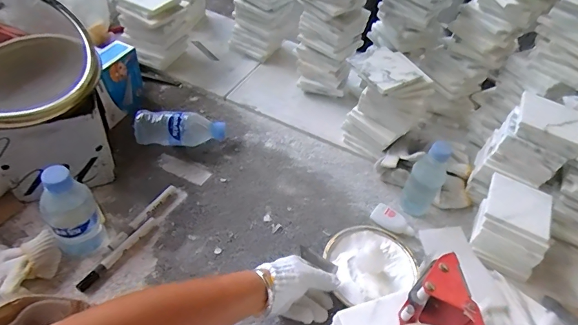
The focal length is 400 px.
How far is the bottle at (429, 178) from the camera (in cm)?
70.9
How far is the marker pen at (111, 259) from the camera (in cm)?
62.6
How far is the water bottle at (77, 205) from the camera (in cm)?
57.0
